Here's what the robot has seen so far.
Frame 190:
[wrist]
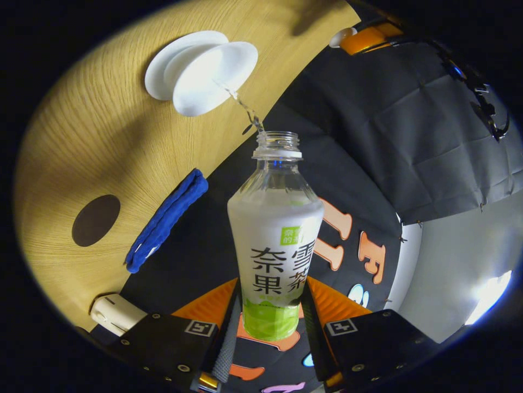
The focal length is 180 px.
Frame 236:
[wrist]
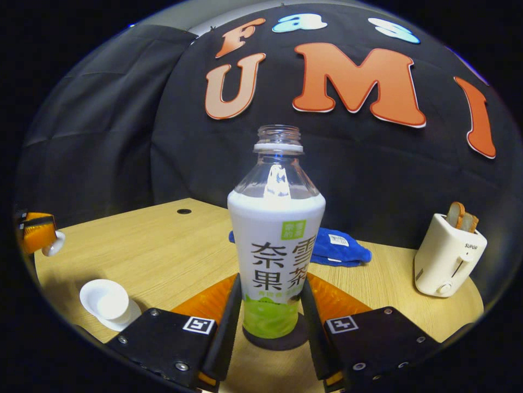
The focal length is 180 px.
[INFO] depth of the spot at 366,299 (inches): 8.6
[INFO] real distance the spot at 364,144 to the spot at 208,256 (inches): 18.3
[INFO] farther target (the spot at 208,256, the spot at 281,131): spot at 208,256
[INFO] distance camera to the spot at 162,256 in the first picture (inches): 18.3
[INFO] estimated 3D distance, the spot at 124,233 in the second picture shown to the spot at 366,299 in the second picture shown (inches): 24.5
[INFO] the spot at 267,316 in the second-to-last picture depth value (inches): 4.1
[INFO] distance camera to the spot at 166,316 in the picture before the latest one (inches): 2.5
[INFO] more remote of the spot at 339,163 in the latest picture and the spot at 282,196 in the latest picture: spot at 339,163 in the latest picture
